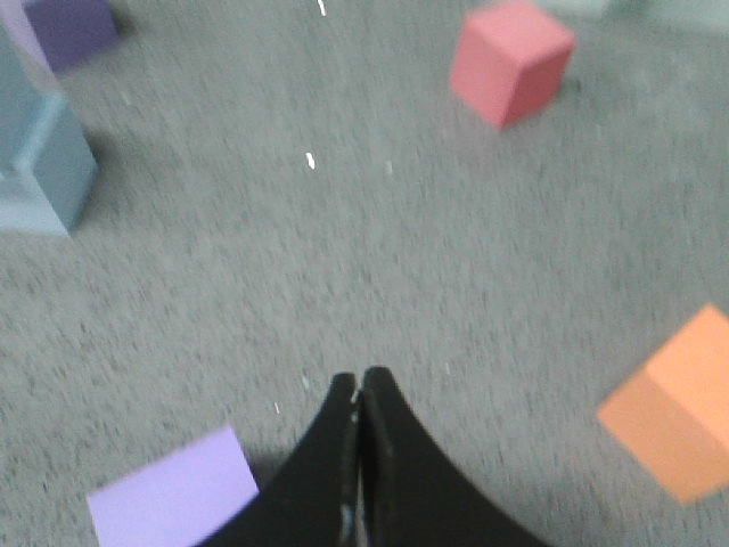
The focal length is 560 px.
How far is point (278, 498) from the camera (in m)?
0.071
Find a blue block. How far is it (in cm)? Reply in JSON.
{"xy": [47, 160], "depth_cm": 33.1}
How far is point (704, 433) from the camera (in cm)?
26.3
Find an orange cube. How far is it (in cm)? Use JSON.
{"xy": [669, 413], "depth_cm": 27.5}
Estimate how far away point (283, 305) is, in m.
0.346
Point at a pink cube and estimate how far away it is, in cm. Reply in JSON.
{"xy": [515, 50], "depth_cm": 41.4}
